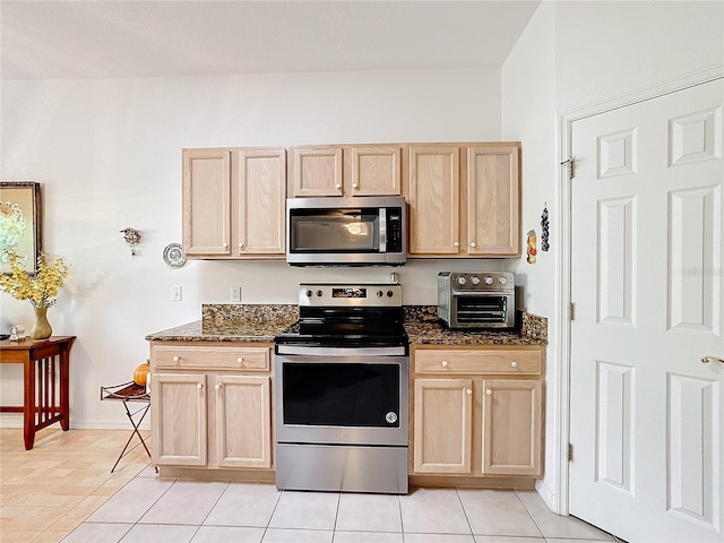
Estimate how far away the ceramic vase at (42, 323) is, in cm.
289.5
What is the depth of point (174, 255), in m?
3.006
